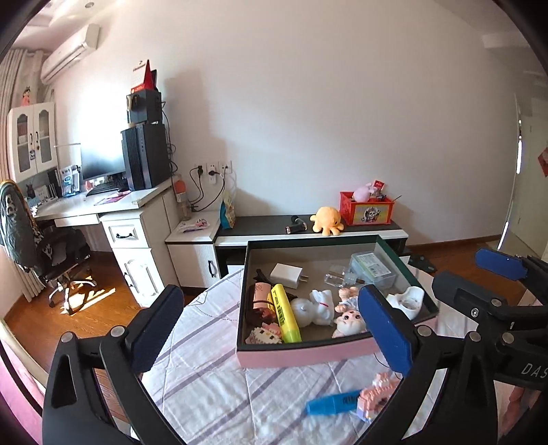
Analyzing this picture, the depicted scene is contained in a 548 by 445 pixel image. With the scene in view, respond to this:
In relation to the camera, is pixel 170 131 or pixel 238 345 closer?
pixel 238 345

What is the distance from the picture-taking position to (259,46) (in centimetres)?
99.5

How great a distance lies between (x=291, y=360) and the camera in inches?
8.53

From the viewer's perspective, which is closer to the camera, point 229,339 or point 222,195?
point 229,339

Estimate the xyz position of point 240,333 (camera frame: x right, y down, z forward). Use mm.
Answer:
(-33, 126, 221)

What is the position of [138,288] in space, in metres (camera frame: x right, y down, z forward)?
(-0.804, 0.387, 1.079)

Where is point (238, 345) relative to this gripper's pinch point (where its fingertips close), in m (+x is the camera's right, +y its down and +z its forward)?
(-0.034, 0.099, 0.076)

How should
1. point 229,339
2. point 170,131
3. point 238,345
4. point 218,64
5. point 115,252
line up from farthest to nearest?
point 170,131 → point 218,64 → point 115,252 → point 229,339 → point 238,345

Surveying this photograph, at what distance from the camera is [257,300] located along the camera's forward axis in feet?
0.921

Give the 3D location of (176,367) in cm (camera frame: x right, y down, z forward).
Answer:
(-12.3, 18.9, 21.3)

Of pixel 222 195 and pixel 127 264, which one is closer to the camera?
pixel 127 264

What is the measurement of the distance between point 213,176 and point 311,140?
2.238 ft

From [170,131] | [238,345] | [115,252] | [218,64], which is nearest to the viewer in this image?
[238,345]

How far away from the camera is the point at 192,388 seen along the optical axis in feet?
0.620

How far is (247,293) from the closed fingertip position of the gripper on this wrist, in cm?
18.2

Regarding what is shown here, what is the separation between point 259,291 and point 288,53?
1405 millimetres

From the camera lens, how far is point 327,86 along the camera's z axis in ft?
3.654

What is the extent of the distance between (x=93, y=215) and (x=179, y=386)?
111.1cm

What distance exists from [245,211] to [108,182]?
3.603ft

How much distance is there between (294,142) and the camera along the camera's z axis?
1269 mm

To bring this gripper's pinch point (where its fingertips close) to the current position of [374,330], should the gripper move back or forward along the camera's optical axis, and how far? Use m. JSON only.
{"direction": "back", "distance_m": 0.047}

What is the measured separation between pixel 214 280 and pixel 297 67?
145.1cm

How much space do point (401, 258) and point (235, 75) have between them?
5.200ft

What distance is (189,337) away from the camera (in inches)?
10.35

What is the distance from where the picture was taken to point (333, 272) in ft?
1.285

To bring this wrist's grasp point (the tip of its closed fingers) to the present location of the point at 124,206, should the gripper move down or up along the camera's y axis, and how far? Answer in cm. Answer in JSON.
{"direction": "up", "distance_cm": 12.7}

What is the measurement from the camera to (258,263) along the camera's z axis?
0.411 metres
